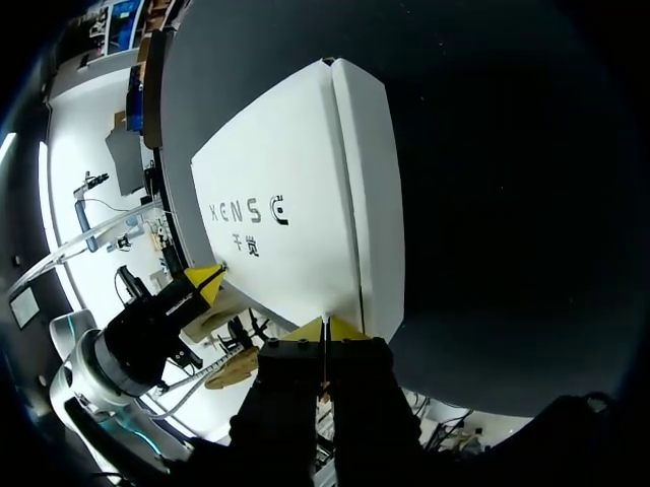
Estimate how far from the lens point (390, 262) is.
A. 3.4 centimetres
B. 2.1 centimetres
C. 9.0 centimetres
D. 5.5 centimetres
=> C
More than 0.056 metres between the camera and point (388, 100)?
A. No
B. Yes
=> B
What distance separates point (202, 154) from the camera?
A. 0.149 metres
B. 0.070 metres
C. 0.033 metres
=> A
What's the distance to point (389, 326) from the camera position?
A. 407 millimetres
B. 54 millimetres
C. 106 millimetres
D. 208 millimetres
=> C
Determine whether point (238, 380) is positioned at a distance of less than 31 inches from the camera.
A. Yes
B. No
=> B
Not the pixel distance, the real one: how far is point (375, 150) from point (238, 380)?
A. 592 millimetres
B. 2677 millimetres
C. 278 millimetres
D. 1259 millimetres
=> B
